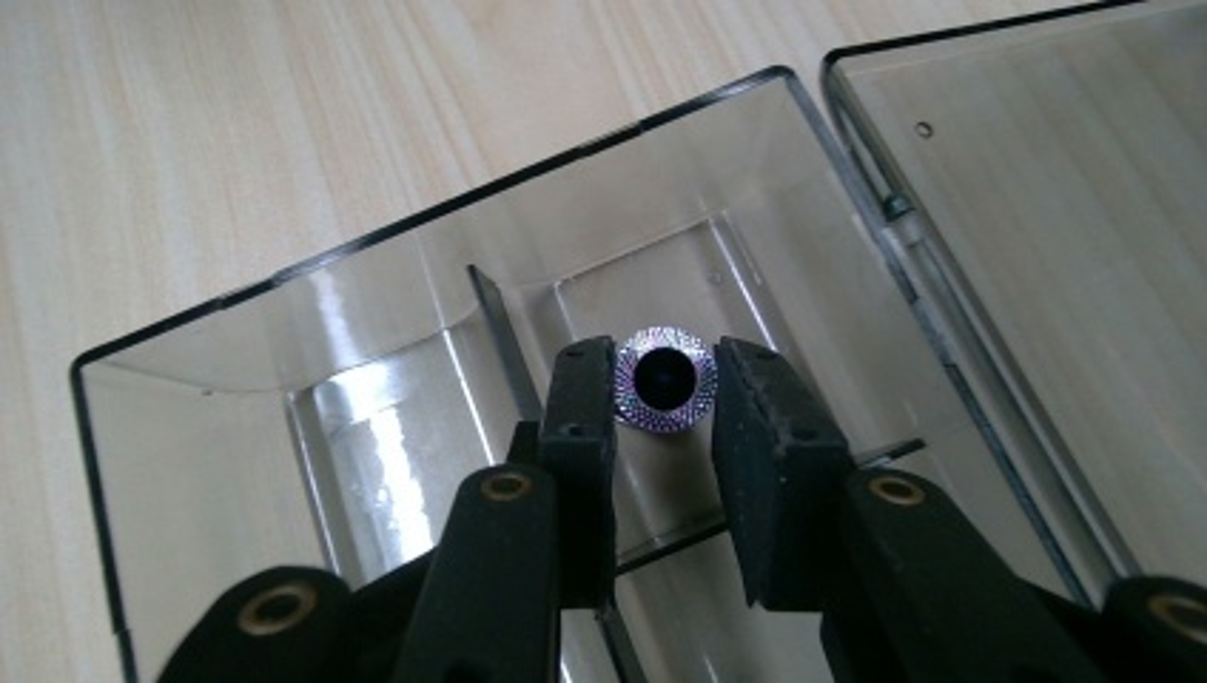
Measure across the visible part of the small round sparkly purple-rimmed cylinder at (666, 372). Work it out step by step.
Actual size ~ 1.7 cm
Edges: (666, 328), (666, 431)
Apparent size = 431 - 328 = 103 px
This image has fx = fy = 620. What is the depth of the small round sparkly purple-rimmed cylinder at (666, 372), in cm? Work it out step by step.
Distance from the camera = focal length * actual size / apparent size = 620 * 1.7 / 103 = 10.2 cm
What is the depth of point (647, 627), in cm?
12.1
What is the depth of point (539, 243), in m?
0.118
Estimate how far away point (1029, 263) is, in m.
0.130
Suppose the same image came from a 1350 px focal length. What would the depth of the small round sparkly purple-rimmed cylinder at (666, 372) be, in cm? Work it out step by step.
Distance from the camera = focal length * actual size / apparent size = 1350 * 1.7 / 103 = 22.3 cm
